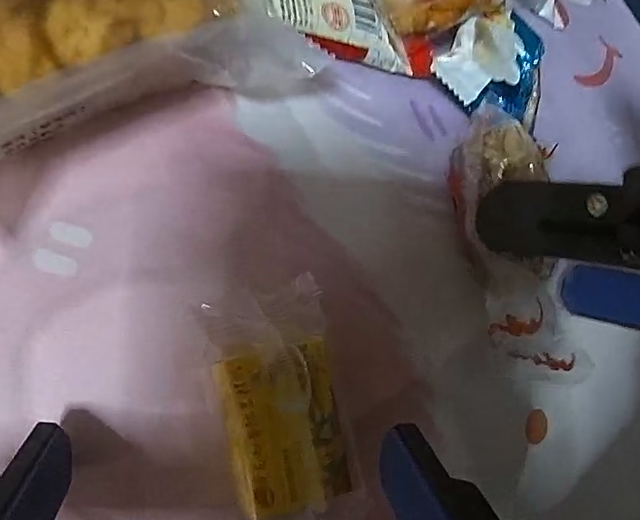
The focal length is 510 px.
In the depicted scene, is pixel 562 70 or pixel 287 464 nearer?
pixel 287 464

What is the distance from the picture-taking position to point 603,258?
96mm

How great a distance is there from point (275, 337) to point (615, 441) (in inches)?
5.82

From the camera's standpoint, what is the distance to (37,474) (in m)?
0.08

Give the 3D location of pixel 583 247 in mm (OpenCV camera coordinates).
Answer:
(57, -4, 98)

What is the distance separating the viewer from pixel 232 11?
11.8 centimetres

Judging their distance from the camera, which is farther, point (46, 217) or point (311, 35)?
point (311, 35)

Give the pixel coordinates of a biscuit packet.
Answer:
[61,7]

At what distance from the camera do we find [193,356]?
0.12m

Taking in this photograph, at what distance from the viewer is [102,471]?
0.10 meters

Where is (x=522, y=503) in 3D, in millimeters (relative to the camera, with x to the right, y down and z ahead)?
(70, 77, 143)

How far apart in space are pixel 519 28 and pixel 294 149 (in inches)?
4.08

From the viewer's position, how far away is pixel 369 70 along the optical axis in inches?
6.09

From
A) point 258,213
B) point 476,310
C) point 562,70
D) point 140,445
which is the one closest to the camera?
point 140,445

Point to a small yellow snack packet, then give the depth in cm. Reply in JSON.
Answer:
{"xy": [283, 426], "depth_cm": 11.4}

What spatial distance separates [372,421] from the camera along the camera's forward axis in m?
0.13

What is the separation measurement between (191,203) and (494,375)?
102 millimetres

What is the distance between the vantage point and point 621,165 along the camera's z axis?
20.4 cm

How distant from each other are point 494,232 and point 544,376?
0.07m
